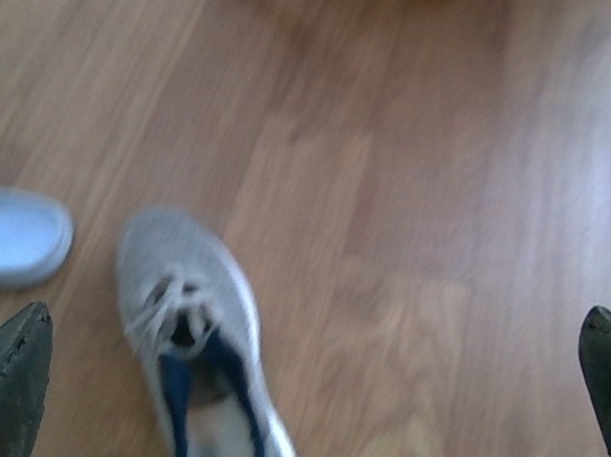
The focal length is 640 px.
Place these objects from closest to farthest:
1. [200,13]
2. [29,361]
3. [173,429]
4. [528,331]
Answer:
[29,361] → [173,429] → [528,331] → [200,13]

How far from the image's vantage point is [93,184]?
0.587m

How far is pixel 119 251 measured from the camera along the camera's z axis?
1.689ft

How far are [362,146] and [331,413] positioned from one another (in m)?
0.243

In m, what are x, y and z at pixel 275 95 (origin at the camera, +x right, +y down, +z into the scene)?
(-0.030, -0.134, 0.628)

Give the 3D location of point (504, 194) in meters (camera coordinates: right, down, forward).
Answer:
(0.176, -0.031, 0.576)

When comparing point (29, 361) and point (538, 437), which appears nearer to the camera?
point (29, 361)

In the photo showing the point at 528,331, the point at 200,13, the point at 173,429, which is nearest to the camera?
the point at 173,429

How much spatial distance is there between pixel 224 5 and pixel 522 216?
0.383 metres

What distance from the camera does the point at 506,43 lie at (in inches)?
25.73

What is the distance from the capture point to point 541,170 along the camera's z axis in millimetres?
587

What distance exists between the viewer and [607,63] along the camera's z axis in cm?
64.2

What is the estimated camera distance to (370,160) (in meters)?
0.593

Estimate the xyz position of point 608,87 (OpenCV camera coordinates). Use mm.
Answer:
(295, -139, 628)

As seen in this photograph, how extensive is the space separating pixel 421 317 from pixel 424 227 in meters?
0.080

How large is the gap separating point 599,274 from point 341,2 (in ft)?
1.233

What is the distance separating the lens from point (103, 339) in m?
0.524

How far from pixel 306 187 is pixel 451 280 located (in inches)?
5.90

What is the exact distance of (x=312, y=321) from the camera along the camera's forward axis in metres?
0.527

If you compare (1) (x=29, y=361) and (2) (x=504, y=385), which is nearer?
(1) (x=29, y=361)

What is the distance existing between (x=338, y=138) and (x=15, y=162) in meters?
0.314

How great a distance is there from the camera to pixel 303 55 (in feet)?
2.134
